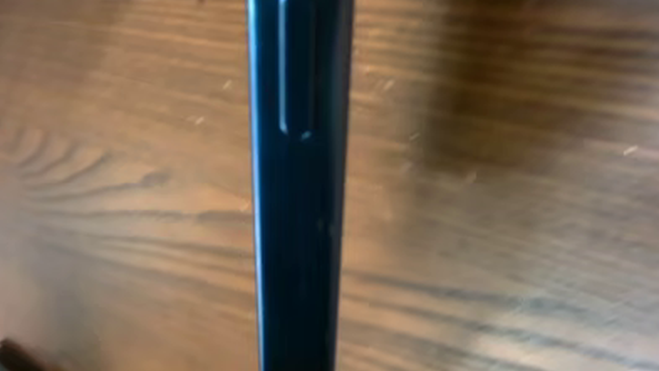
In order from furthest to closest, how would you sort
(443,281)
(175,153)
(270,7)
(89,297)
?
(89,297) → (175,153) → (443,281) → (270,7)

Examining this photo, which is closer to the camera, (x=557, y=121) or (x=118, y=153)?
(x=557, y=121)

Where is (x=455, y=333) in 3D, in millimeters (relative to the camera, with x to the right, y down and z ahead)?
(42, 50, 182)

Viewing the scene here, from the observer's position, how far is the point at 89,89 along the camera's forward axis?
27.4cm

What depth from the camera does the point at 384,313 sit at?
7.76 inches

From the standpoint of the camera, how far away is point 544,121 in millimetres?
150

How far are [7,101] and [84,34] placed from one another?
109 mm

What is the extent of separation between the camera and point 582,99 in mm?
144

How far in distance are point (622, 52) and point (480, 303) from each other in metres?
0.083

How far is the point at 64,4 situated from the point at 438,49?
20.0 cm

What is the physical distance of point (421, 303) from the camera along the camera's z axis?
0.612ft

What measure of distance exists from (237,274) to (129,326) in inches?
4.43

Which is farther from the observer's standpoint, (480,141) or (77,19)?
(77,19)

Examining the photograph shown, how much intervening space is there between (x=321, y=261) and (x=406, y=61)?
0.395 ft

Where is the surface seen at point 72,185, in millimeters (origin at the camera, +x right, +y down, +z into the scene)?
(-150, 0, 312)

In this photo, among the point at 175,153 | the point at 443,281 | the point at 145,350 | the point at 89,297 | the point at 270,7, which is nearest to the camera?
the point at 270,7

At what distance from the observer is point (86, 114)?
0.928 feet

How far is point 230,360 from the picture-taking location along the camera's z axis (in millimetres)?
260

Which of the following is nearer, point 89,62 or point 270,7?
point 270,7

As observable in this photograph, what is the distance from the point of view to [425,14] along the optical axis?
0.162m

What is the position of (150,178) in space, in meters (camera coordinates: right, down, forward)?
(-0.088, -0.003, 0.263)

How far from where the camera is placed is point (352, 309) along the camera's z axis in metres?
0.206

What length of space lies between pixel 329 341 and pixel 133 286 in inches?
10.35
